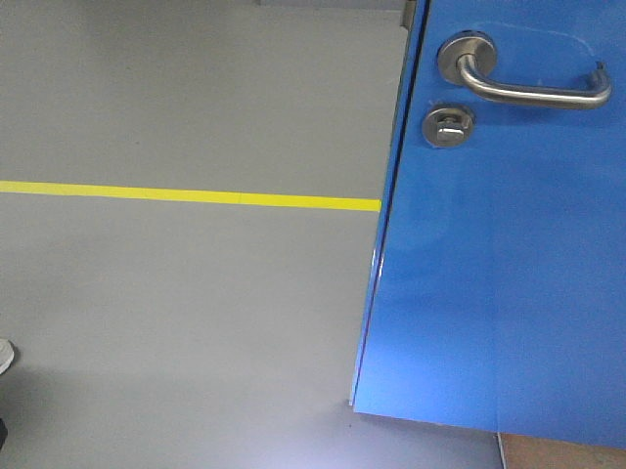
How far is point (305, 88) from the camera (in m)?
2.21
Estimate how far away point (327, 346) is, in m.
1.39
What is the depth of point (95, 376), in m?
1.34
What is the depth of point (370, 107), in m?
2.08
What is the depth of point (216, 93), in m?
2.18
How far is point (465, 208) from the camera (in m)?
0.62
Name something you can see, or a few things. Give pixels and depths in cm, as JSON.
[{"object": "white shoe", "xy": [7, 352], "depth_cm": 132.2}]
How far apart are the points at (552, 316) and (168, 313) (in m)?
1.07
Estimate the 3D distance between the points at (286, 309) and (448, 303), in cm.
75.1
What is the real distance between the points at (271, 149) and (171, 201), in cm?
44.6
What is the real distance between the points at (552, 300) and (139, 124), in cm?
181.8
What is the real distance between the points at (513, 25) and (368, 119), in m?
1.62
